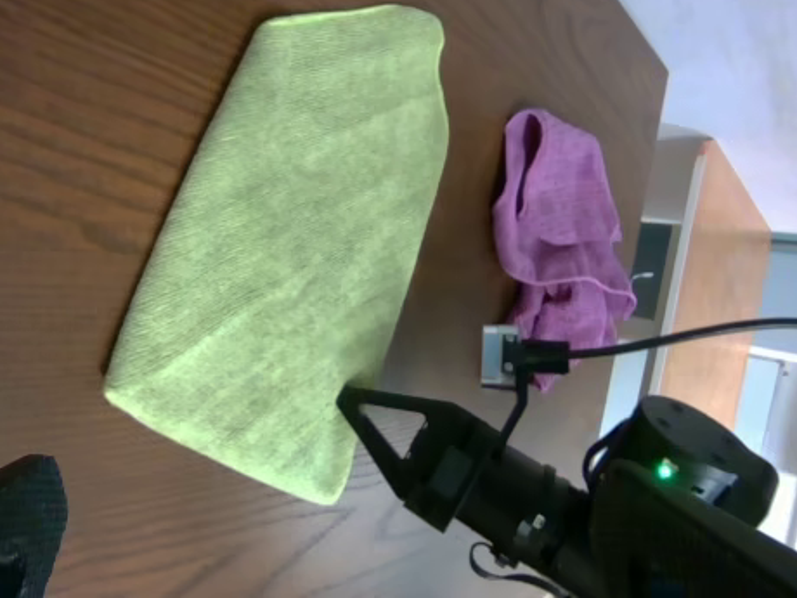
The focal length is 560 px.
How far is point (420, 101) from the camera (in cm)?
39.8
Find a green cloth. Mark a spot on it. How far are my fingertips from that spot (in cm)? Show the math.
Where the fingertips would meet: at (318, 486), depth: about 9.5 cm
Green cloth: at (259, 326), depth: about 32.0 cm
Ahead = object depth - fingertip depth = 32.0 - 9.5 = 22.5 cm
Right of the fingertips: about -3.6 cm
Down from the fingertips: about -1.1 cm
Distance = sqrt(ahead^2 + right^2 + down^2) = sqrt(22.5^2 + (-3.6)^2 + (-1.1)^2) = 22.8 cm
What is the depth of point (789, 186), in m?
1.355
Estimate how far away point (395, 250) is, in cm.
39.6
